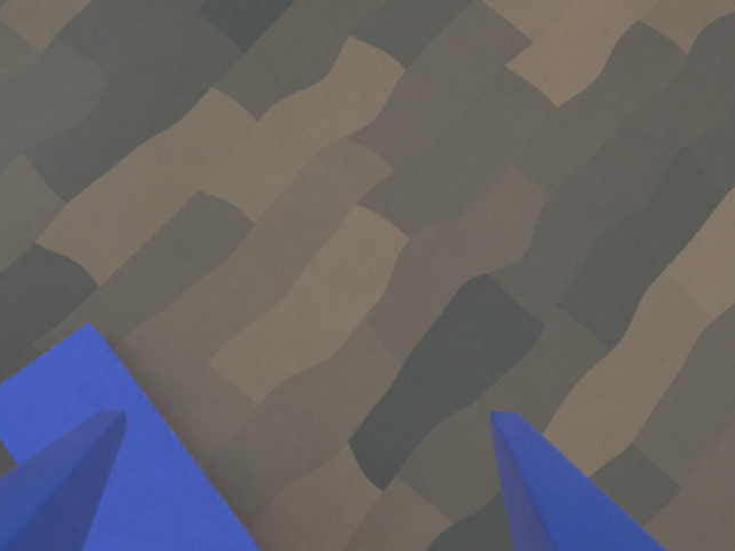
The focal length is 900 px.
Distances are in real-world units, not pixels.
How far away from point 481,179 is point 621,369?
7.6 centimetres

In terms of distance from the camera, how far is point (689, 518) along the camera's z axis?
28.2 cm

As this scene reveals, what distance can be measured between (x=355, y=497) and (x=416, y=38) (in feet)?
0.504

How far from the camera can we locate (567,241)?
0.298m

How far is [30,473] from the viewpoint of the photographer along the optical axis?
14.0 cm

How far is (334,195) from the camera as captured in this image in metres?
0.291

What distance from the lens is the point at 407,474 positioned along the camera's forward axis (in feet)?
0.897

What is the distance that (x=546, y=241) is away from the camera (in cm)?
29.7

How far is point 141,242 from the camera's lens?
27.9 cm

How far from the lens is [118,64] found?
29.2cm

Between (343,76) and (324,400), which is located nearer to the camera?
(324,400)

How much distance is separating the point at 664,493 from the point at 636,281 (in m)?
0.067

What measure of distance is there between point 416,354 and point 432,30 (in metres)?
0.112

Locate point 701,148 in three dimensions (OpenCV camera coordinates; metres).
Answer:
(0.114, -0.044, 0.312)

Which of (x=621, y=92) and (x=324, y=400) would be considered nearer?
(x=324, y=400)

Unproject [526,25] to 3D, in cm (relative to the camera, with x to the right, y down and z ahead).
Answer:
(5.5, -8.7, 31.4)
